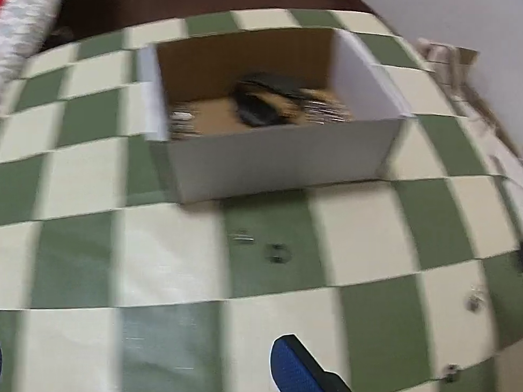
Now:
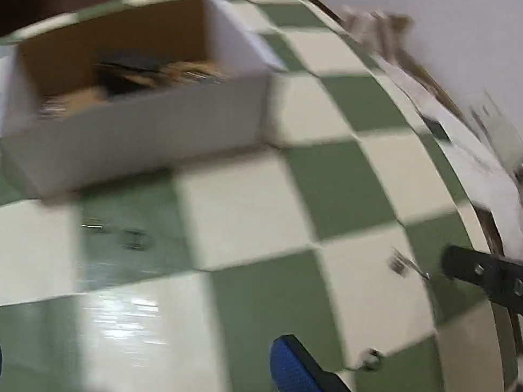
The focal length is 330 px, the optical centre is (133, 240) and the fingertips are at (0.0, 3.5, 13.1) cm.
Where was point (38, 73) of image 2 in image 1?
[171, 79]
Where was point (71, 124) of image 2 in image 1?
[232, 141]
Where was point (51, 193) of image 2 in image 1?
[194, 200]
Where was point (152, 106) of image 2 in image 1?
[301, 136]
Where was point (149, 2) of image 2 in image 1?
[280, 26]
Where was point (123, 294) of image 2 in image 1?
[267, 303]
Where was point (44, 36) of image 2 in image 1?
[185, 43]
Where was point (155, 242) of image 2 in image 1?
[294, 257]
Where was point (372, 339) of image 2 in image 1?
[453, 354]
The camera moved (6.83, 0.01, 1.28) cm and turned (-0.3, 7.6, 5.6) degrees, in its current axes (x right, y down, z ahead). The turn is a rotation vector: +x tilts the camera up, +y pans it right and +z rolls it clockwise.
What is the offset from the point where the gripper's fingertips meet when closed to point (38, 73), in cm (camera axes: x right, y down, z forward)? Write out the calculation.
Same point in image 1: (171, 79)
Lens distortion: too large to triangulate
Estimated depth ≈ 25.6 cm
Right of the camera ≈ -8.4 cm
Down from the camera ≈ -14.8 cm
From the fingertips = (right, down, depth) − fingertips = (-8.4, -14.8, 25.6) − (0.0, 3.5, 13.1) = (-8.4, -18.3, 12.5) cm
Is that point where the fingertips would close? no
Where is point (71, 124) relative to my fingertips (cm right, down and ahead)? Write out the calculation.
Same point in image 1: (232, 141)
Lens distortion: too large to triangulate
Estimated depth ≈ 17.6 cm
Right of the camera ≈ -3.6 cm
Down from the camera ≈ -6.6 cm
From the fingertips = (right, down, depth) − fingertips = (-3.6, -6.6, 17.6) − (0.0, 3.5, 13.1) = (-3.6, -10.1, 4.5) cm
Is that point where the fingertips would close? no
